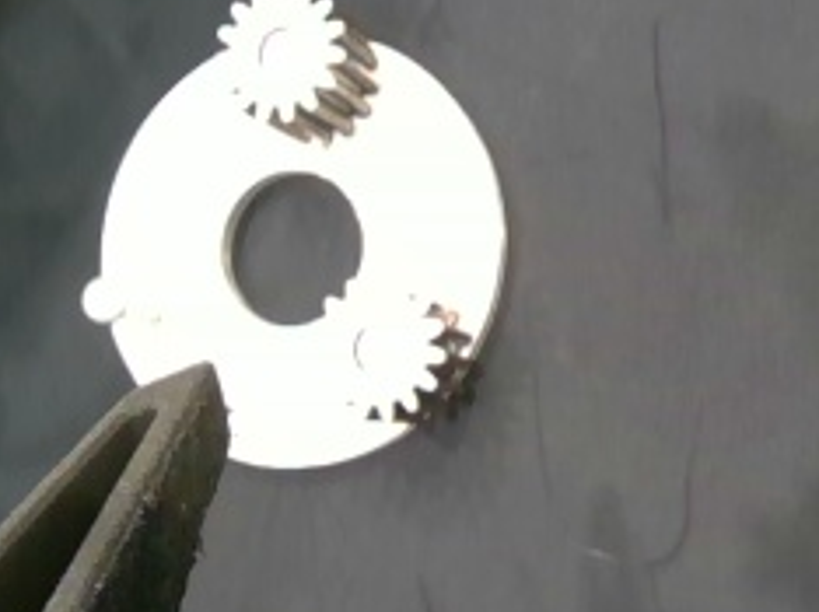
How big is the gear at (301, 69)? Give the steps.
Actual size ≈ 4.7 cm
Opposite edges: (245, 2), (352, 131)
Size in pixels = √((352 − 245)² + (131 − 2)²) = 168 px
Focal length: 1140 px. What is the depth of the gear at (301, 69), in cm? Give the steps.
Distance = focal length × actual size / size in pixels = 1140 × 4.7 / 168 = 31.9 cm
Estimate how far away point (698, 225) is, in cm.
33.4
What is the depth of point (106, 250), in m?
0.377
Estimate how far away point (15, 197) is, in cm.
39.4
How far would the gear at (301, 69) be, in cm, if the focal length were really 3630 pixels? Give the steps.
Distance = focal length × actual size / size in pixels = 3630 × 4.7 / 168 = 101.6 cm
